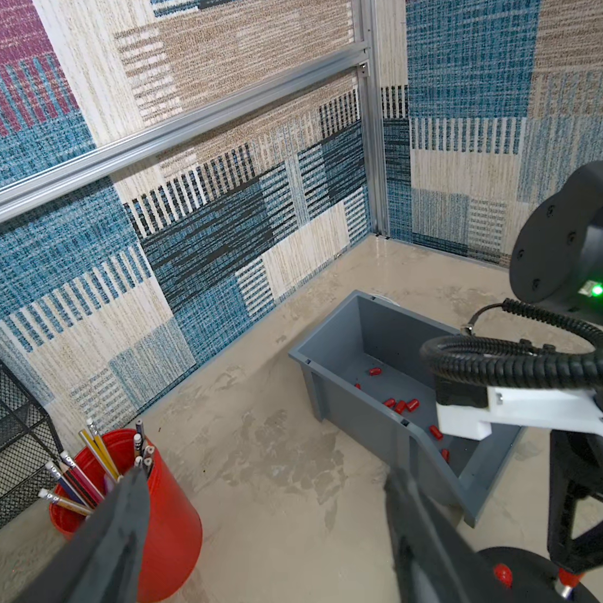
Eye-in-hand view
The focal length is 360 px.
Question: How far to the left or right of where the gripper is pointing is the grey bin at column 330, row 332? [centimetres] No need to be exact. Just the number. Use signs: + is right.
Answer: 9

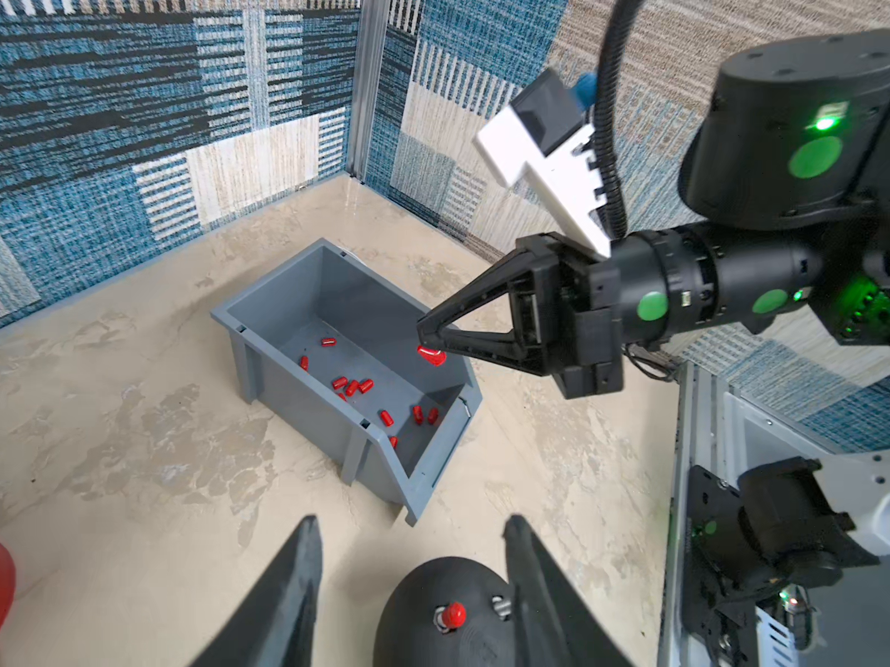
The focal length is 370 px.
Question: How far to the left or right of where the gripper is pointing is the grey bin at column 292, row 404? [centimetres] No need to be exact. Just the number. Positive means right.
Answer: -12

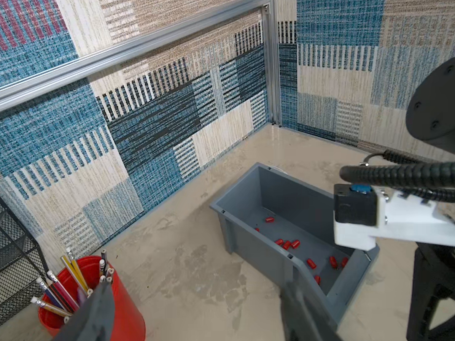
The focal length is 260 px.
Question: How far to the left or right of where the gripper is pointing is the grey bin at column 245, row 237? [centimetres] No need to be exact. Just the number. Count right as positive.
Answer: 8

